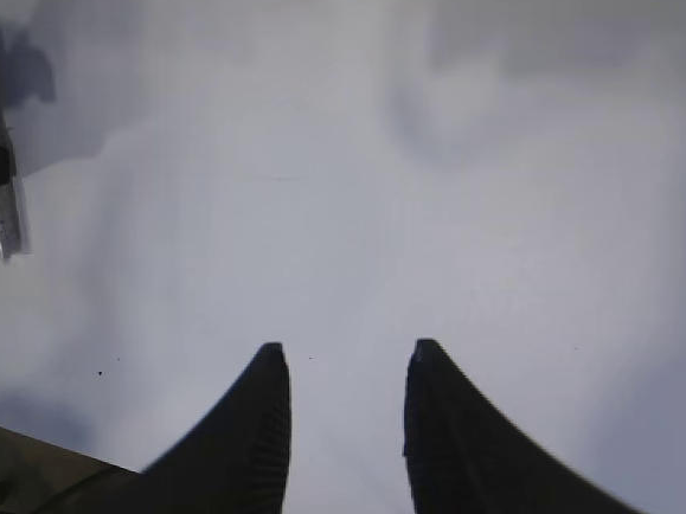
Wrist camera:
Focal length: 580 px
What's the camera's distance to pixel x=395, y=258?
28.4 centimeters.
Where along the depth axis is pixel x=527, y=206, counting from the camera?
25.5 centimeters.
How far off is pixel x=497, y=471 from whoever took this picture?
7.4 centimeters.
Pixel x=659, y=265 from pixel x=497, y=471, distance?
20.6 centimeters.
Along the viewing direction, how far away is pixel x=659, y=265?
24.4 centimeters.
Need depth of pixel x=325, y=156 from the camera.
28.0 centimeters.
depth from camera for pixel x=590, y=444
27.9 centimeters.
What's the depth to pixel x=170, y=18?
28.6 centimeters.
